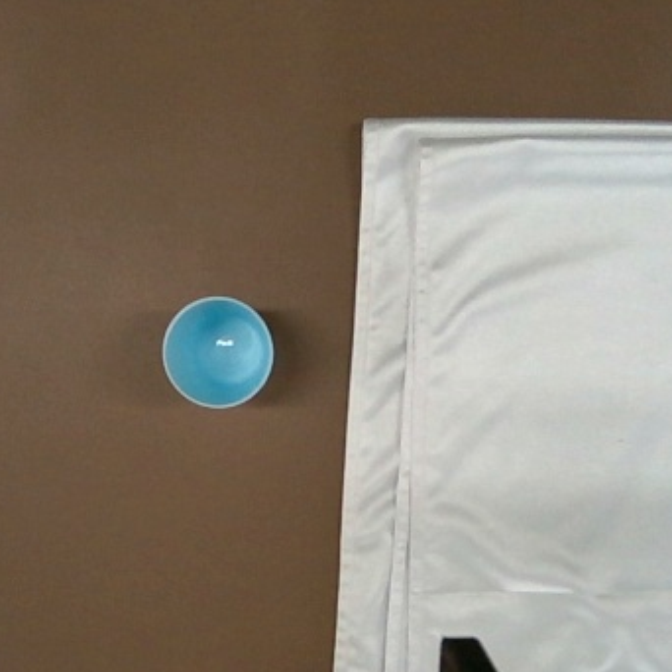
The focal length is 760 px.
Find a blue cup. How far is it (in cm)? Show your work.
Position in the image: (217, 344)
Edge pixels: (218, 297), (218, 407)
Span in the image = 407 − 297 = 110 px
Physical span ≈ 8.2 cm
Distance = focal length × physical span ÷ span in the image = 760 × 8.2 ÷ 110 = 56.7 cm
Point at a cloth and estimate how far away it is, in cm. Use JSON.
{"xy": [616, 478], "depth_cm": 59.0}
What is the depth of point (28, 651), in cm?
62.8
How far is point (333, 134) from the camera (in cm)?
59.2
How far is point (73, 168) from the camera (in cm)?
60.6
